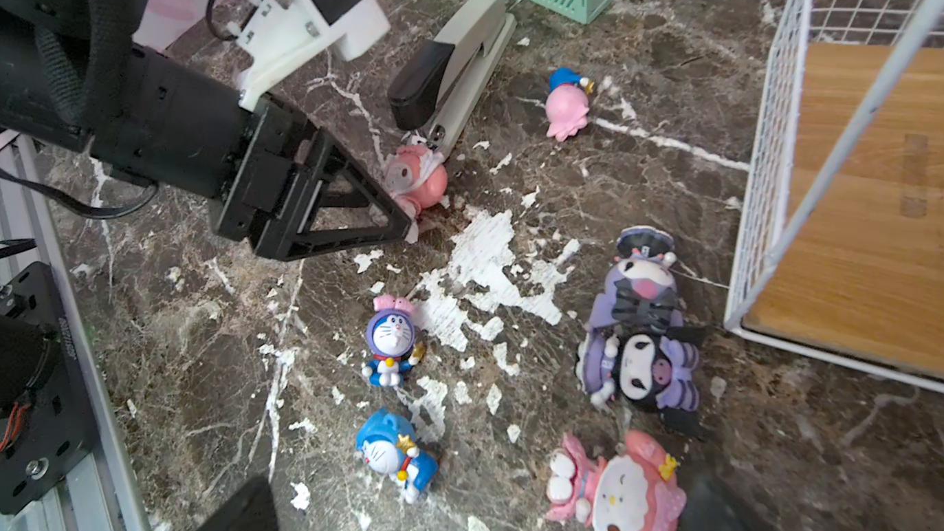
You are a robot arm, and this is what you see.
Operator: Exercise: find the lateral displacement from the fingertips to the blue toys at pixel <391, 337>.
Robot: Left 5 cm
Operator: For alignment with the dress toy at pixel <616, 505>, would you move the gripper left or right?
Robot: Right
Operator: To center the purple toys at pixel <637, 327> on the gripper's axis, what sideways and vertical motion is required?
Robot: Right 8 cm, down 6 cm
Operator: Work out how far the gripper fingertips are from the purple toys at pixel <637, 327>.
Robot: 17 cm
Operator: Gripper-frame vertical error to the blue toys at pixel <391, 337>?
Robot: Down 8 cm
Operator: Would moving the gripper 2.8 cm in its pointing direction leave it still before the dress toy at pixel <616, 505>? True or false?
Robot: True
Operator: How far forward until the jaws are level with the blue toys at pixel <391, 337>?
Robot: 16 cm
